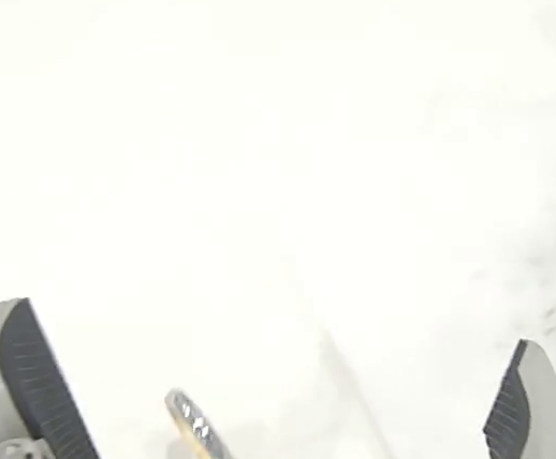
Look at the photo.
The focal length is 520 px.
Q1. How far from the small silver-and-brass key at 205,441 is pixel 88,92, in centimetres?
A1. 23.2 cm

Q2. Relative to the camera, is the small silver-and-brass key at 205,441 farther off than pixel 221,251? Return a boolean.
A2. False

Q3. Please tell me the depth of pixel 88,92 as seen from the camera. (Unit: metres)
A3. 0.320 m

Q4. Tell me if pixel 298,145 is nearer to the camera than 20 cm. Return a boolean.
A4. False

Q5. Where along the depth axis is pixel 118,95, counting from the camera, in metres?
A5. 0.320 m

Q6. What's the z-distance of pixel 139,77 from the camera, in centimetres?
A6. 32.8 cm

